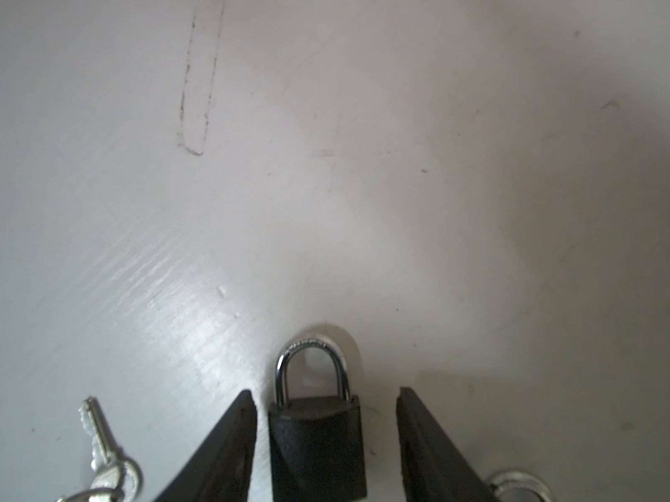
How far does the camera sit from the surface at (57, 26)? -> 11.6 centimeters
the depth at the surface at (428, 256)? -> 10.8 centimeters
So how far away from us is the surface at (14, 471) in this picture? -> 10.9 centimeters
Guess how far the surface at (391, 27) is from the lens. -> 11.2 centimeters
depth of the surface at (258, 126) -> 11.2 centimeters
